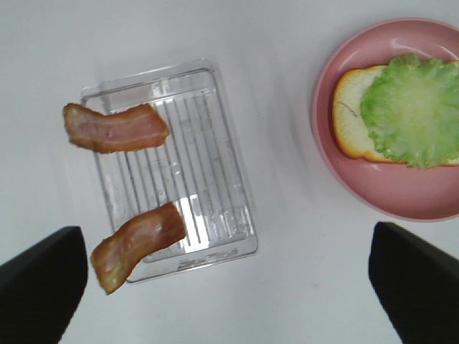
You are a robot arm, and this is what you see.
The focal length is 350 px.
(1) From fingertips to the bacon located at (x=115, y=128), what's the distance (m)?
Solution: 0.293
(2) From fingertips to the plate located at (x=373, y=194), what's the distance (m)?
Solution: 0.295
